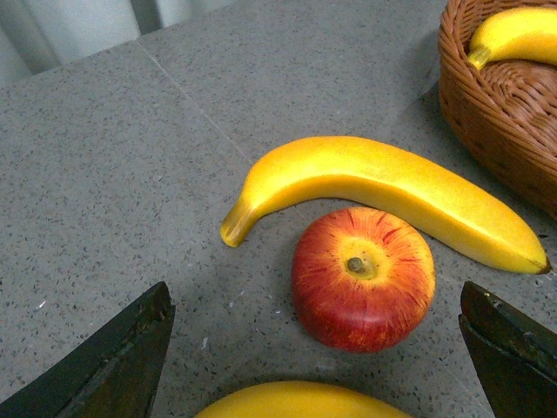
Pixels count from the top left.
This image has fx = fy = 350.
Report the distance the banana located at (368, 171) lies ahead of the fingertips along the gripper's heading. Measure in cm. Answer in a sentence.
Moving straight along its axis, the tool tip reaches the level of the banana located at (368, 171) after 12.2 cm.
how much do we translate the arm in the plane normal to the approach direction to target the apple basket located at (499, 108)
Measure in cm. Answer in a sentence.
Lining up the fingers on the apple basket located at (499, 108) means moving them 12.5 cm right and 2.1 cm up.
How much more must the gripper move forward for its fingers to be level with the apple basket located at (499, 108) (cm)? Answer in a sentence.
For the fingertips to be even with the apple basket located at (499, 108), the arm must advance 13.4 cm.
Would the gripper have to move left or right to meet the banana located at (368, 171)? Answer in a sentence.
In this image, the banana located at (368, 171) sits on the gripper's right.
